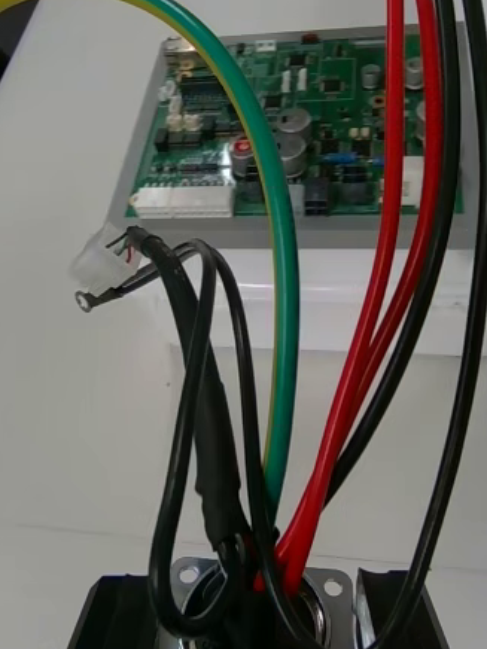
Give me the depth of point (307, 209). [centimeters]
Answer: 29.2 centimeters
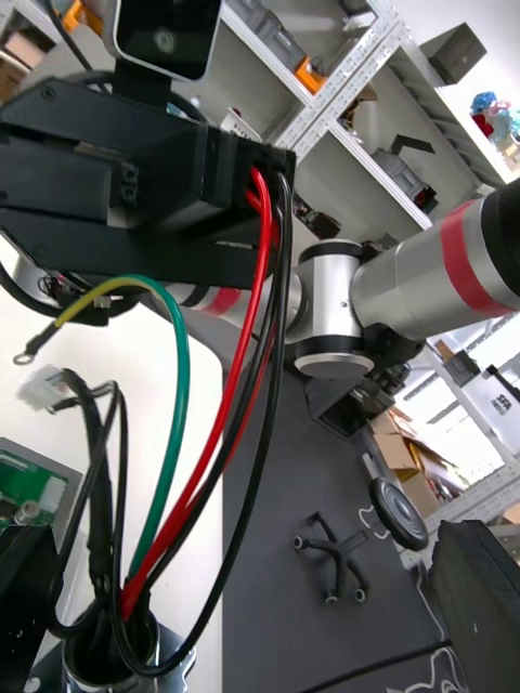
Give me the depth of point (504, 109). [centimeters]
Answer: 240.1 centimeters
